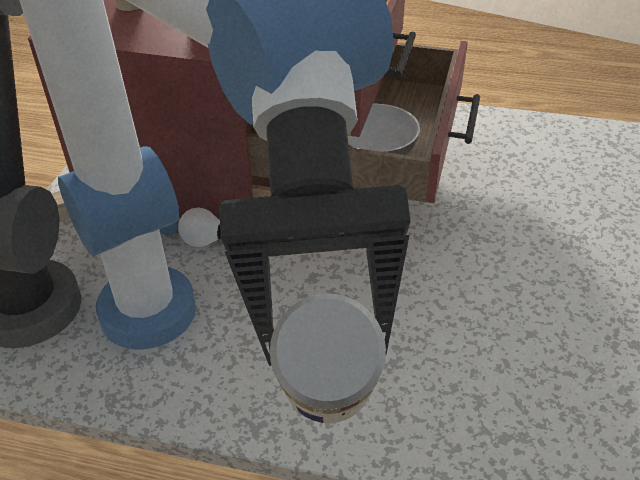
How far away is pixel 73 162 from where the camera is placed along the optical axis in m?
0.769

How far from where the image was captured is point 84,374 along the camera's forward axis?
889 millimetres

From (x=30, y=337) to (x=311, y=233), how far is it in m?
0.588

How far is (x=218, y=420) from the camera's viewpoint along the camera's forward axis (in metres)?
0.836

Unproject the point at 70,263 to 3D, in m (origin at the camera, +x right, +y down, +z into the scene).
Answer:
(-0.367, 0.035, 1.039)

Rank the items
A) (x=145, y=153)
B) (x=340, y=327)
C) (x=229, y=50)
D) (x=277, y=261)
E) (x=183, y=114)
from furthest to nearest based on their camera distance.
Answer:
(x=277, y=261) > (x=183, y=114) > (x=145, y=153) > (x=229, y=50) > (x=340, y=327)

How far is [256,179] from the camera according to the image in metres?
1.168

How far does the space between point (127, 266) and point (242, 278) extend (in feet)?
1.401

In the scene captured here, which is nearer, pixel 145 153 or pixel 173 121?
pixel 145 153

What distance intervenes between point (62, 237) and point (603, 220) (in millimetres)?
835

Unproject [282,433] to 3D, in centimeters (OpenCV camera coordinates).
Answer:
(-4.4, 22.6, 82.2)

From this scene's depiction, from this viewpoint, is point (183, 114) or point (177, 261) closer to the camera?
point (183, 114)

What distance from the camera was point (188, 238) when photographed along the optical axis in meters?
1.029

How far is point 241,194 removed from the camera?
104.4 centimetres

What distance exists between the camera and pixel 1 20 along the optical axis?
0.771 meters

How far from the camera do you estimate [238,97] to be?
0.534 metres

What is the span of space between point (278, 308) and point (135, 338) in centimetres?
19.4

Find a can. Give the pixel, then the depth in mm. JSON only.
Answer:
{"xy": [327, 356], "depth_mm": 396}
